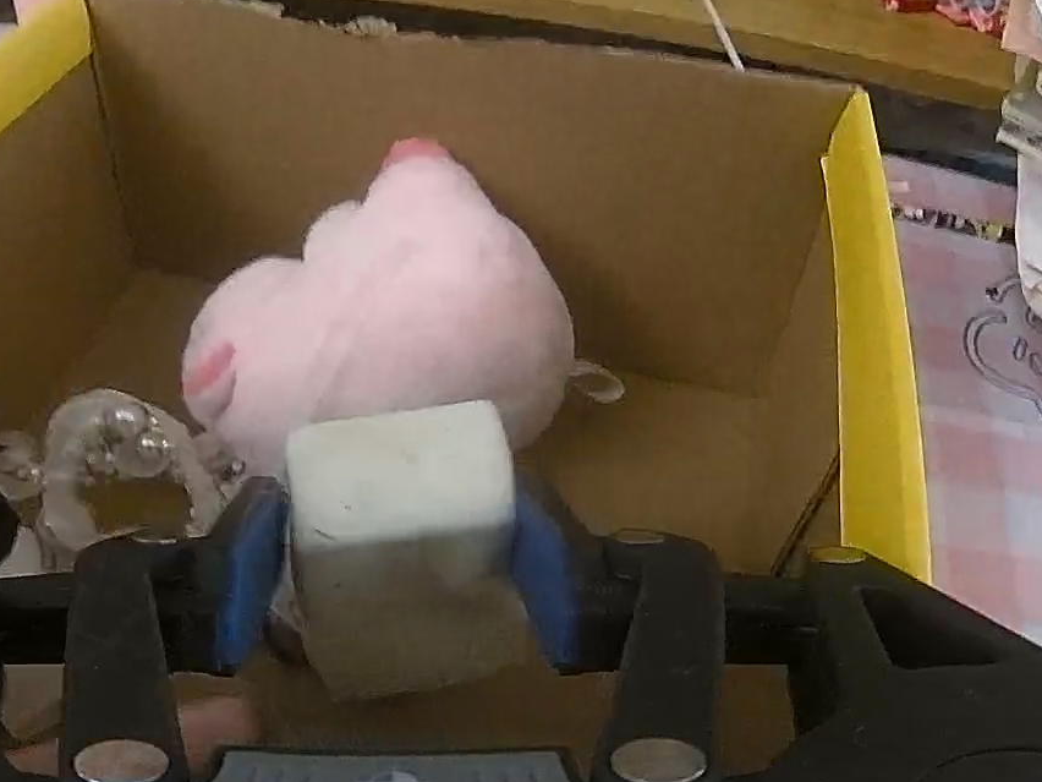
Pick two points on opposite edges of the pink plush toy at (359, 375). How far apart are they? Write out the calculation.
Physical size ~ 9.5 cm
Edges: (247, 466), (528, 240)
Size in pixels = sqrt((528 - 247)**2 + (466 - 240)**2) = 361 px
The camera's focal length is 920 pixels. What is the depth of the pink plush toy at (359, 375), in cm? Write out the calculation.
Distance from the camera = focal length * physical size / size in pixels = 920 * 9.5 / 361 = 24.2 cm
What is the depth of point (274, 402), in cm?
23.5
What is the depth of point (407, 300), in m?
0.229
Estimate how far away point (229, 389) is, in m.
0.243
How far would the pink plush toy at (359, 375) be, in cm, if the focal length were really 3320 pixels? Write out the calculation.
Distance from the camera = focal length * physical size / size in pixels = 3320 * 9.5 / 361 = 87.4 cm
